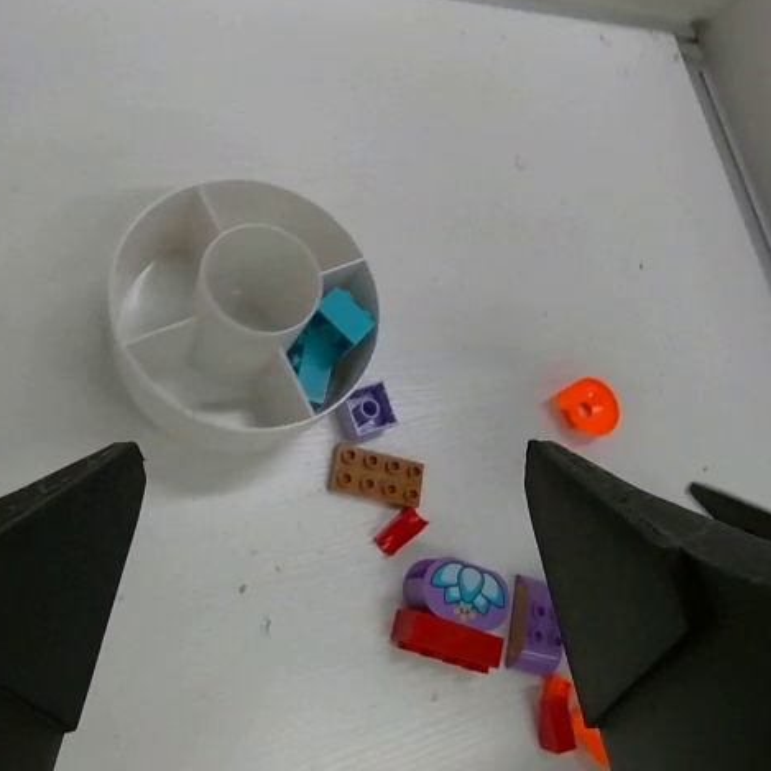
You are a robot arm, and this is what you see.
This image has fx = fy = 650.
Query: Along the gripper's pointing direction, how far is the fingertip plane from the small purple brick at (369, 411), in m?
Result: About 0.184 m.
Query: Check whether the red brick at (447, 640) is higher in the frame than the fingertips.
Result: No.
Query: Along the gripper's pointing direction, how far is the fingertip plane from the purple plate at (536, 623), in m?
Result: About 0.065 m.
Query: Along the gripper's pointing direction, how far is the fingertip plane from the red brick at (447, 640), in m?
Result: About 0.045 m.
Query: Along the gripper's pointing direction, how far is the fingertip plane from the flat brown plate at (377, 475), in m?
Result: About 0.144 m.
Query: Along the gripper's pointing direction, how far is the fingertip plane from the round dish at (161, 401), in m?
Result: About 0.115 m.
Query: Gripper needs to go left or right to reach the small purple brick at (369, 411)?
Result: Right, that's it.
